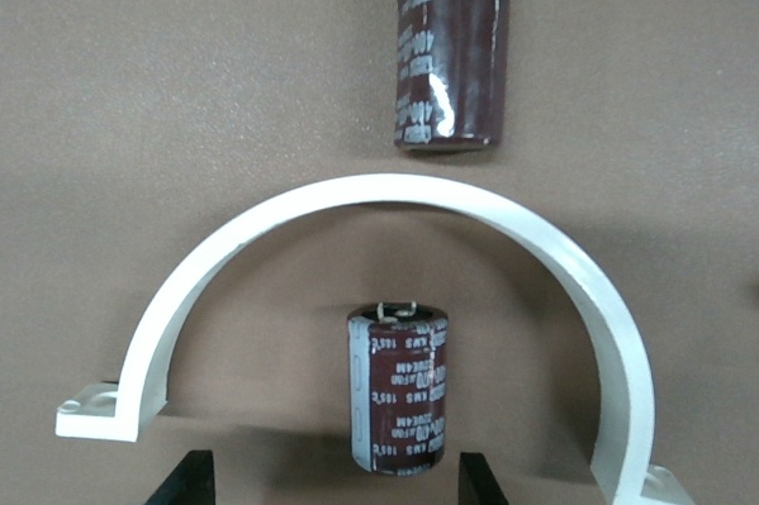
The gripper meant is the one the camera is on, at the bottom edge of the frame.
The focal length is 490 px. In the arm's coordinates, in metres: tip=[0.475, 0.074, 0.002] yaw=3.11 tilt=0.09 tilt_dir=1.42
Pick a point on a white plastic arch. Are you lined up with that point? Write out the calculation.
White plastic arch: at (389, 199)
Going straight down, the gripper lands at: (337, 468)
Error right in the image ≈ 0.018 m
Error up in the image ≈ 0.093 m
Image right, in the arm's axes = (cos(yaw), sin(yaw)) = (cos(3.11), sin(3.11)) = (-1.000, 0.032)
Image up, in the arm's axes = (-sin(yaw), cos(yaw)) = (-0.032, -1.000)
Move = error right × image right + error up × image up = 0.018 × (-1.000, 0.032) + 0.093 × (-0.032, -1.000) = (-0.021, -0.092) m
Target = tip + move = (0.475, 0.074) + (-0.021, -0.092) = (0.454, -0.018) m
Length of the move = √((-0.021)² + (-0.092)²) = 0.094 m
Lined up (within 0.02 m)? 0.094 ≥ 0.02, so no
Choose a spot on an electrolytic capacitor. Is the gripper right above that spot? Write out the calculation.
Electrolytic capacitor: at (399, 390)
Going straight down, the gripper lands at: (337, 468)
Error right in the image ≈ 0.021 m
Error up in the image ≈ 0.040 m
Image right, in the arm's axes = (cos(yaw), sin(yaw)) = (cos(3.11), sin(3.11)) = (-1.000, 0.032)
Image up, in the arm's axes = (-sin(yaw), cos(yaw)) = (-0.032, -1.000)
Move = error right × image right + error up × image up = 0.021 × (-1.000, 0.032) + 0.040 × (-0.032, -1.000) = (-0.022, -0.039) m
Target = tip + move = (0.475, 0.074) + (-0.022, -0.039) = (0.453, 0.035) m
Length of the move = √((-0.022)² + (-0.039)²) = 0.045 m
Lined up (within 0.02 m)? 0.045 ≥ 0.02, so no
